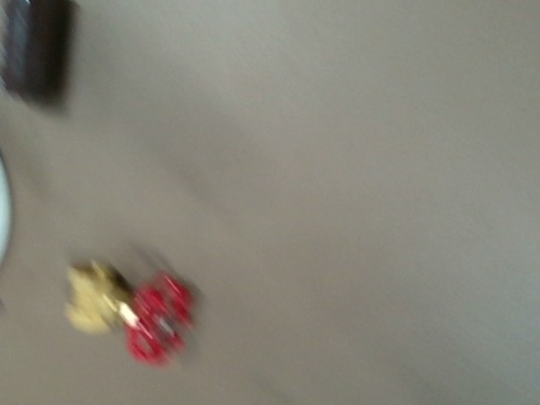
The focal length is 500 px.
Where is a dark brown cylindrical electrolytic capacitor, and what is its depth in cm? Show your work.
Location: (37, 8)
Edges: (3, 35), (67, 41)
Span in pixels = sqrt((67 - 3)^2 + (41 - 35)^2) = 64 px
True span ≈ 3.4 cm
Depth = focal length * true span / span in pixels = 500 * 3.4 / 64 = 26.6 cm
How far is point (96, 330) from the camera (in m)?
0.326
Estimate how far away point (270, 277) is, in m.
0.293
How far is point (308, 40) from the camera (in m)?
0.257
